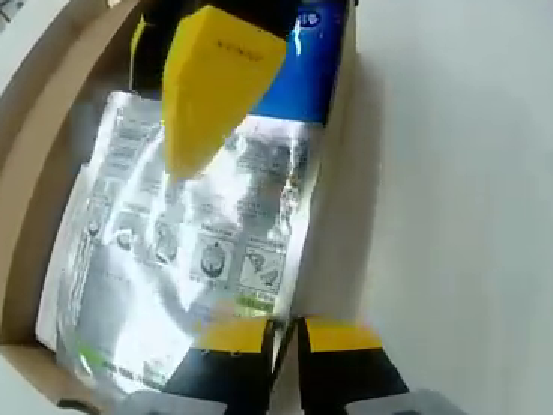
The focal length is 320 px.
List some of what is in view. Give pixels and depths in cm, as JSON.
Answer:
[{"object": "silver foil pouch", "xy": [188, 250], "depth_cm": 13.9}, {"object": "open cardboard shoe box", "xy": [29, 169], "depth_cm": 16.2}, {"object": "blue pack", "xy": [310, 77], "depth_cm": 16.1}]

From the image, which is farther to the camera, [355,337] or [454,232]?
[454,232]

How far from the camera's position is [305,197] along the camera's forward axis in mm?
137

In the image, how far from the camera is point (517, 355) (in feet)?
0.466

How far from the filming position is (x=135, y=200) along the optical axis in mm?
150

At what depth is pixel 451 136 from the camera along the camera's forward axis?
0.196 m

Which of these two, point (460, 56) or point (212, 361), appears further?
point (460, 56)

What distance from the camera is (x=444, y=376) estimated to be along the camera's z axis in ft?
0.497

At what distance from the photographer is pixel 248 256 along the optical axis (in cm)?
13.4

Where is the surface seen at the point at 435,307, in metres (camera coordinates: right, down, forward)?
(0.094, 0.062, 0.166)

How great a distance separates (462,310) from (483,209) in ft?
0.219

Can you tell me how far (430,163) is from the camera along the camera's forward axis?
0.194 meters

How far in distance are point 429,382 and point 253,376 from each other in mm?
139

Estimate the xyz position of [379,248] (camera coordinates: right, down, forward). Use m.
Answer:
(0.062, 0.026, 0.185)

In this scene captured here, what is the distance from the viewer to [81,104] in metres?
0.163

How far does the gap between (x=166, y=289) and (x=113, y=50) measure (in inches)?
6.25

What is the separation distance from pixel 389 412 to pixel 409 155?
0.177 m

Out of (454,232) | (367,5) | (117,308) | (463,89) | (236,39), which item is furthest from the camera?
(367,5)
